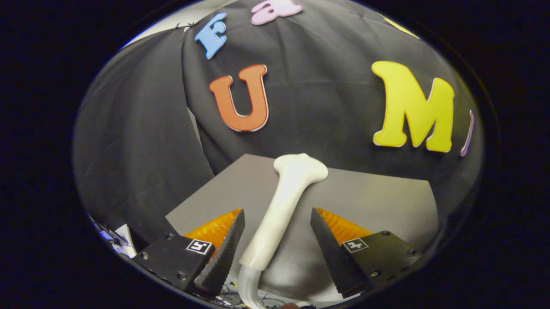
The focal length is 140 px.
The surface at (x=292, y=233) and the grey table near (x=378, y=201) sit about 142 mm from each other.
From the surface at (x=337, y=198) to the surface at (x=300, y=68) it is 402 mm.
Comparing how far the surface at (x=268, y=60) and the grey table near (x=378, y=201) are from the camera, the nearer is the grey table near (x=378, y=201).
The camera is separated from the surface at (x=270, y=89) by 408 mm.
The distance from the camera to the surface at (x=337, y=198) is 187 mm.
The z-distance from the camera to the surface at (x=316, y=73) is 323 mm.
The picture puts the surface at (x=231, y=96) at a depth of 470 mm.
